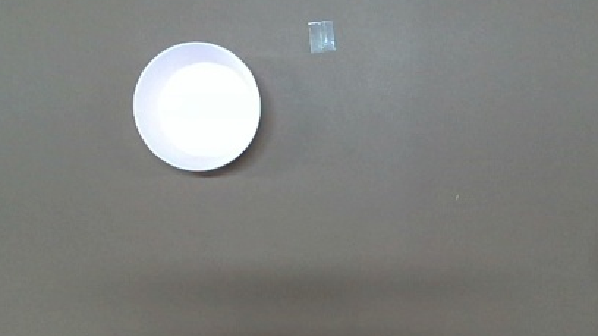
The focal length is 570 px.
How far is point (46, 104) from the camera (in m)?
0.568
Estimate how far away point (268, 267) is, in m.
0.579
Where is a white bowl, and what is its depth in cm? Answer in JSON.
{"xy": [197, 97], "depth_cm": 56.1}
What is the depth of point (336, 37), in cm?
55.0
